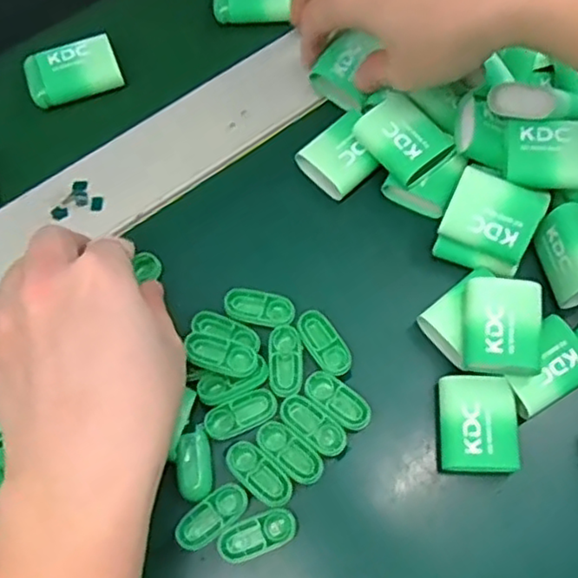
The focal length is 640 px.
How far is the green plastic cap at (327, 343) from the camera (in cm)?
31.0
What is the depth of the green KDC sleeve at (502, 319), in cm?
29.7
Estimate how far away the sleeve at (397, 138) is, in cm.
32.8
